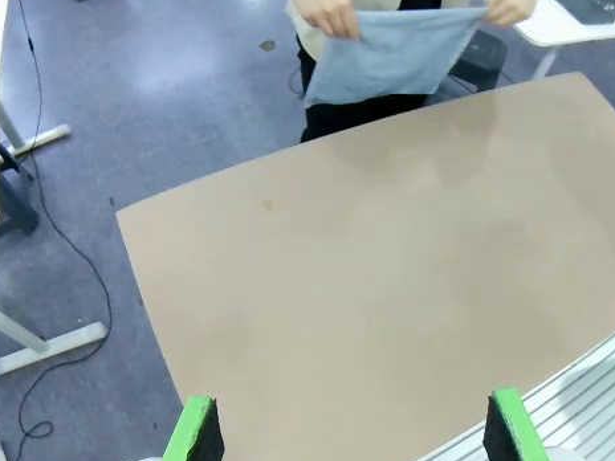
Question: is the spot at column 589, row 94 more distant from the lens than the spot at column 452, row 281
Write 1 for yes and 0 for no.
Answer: 1

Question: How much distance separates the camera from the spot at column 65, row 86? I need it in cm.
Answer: ~218.9 centimeters

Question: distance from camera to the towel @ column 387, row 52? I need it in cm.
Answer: ~81.5 centimeters

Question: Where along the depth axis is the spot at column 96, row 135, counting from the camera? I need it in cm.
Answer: ~203.5 centimeters

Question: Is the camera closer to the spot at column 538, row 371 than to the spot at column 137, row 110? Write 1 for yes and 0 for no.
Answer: 1

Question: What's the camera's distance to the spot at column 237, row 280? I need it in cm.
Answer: ~77.7 centimeters

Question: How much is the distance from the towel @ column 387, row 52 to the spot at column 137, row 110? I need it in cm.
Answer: ~161.5 centimeters

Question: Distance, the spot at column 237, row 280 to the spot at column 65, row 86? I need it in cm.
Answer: ~199.1 centimeters

